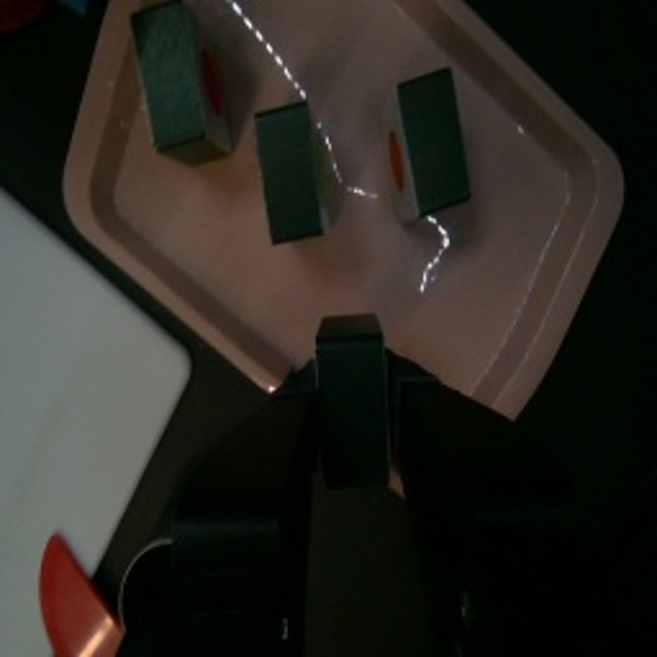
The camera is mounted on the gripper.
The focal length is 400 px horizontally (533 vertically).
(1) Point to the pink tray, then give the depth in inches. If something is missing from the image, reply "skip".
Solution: (x=553, y=180), 6.8 inches
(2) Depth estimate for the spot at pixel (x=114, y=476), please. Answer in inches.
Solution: 7.7 inches or so.
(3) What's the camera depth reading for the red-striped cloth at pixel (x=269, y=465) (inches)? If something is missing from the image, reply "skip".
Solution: skip
